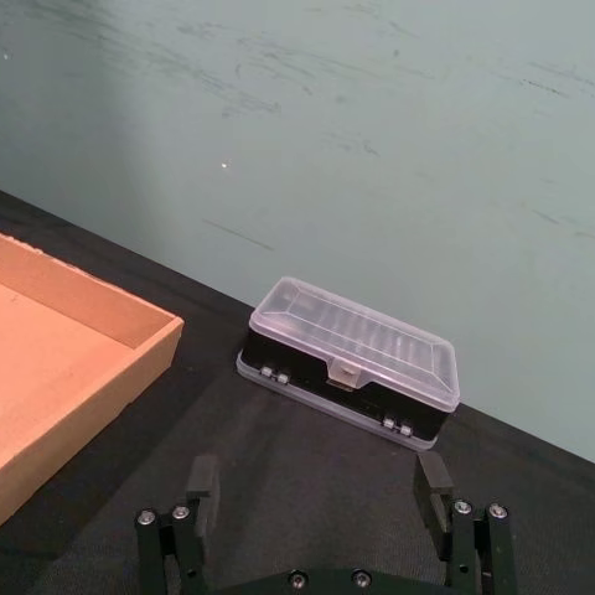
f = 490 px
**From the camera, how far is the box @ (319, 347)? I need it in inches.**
About 13.1 in.

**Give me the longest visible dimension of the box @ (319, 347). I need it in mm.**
About 150 mm.

